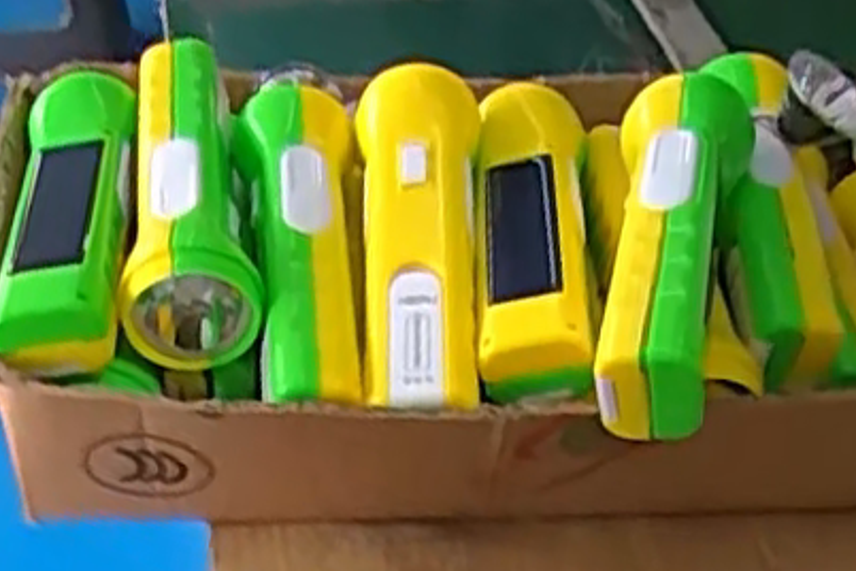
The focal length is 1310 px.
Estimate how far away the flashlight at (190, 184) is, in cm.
53.5
